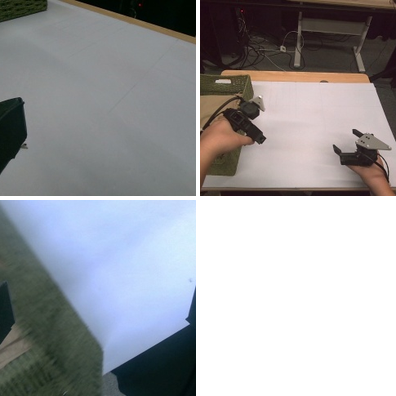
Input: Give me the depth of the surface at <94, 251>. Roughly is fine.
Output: 0.23 metres
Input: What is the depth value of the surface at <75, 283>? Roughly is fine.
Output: 0.24 metres
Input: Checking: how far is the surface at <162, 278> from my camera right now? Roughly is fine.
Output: 0.24 metres
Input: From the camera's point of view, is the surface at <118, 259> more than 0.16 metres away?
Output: yes
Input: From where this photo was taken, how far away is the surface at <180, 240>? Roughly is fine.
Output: 0.23 metres
